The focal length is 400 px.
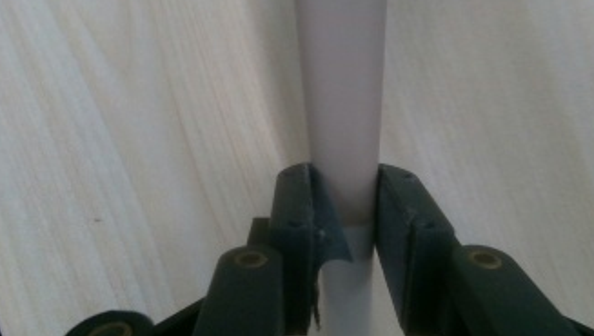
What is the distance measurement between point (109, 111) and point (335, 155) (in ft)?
0.26

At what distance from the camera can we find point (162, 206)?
12.6 cm

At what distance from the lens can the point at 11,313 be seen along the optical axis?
0.411ft

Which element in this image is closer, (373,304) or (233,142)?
(373,304)

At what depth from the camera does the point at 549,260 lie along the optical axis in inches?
5.04

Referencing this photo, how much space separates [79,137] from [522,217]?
14.5 cm

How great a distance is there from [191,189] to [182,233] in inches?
0.56

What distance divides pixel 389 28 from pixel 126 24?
8.3 centimetres

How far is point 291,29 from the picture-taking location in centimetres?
12.5

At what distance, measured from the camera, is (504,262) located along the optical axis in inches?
2.75

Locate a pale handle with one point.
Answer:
(340, 88)

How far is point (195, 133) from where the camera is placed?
0.411 ft

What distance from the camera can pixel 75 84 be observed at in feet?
0.41

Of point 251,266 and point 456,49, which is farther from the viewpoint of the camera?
point 456,49

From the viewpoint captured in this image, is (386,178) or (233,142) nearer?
(386,178)

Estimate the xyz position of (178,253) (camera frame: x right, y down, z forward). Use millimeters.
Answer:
(-38, 27, 126)

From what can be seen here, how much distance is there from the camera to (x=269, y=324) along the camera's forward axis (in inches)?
2.21

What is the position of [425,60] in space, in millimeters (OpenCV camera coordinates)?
(41, -34, 126)
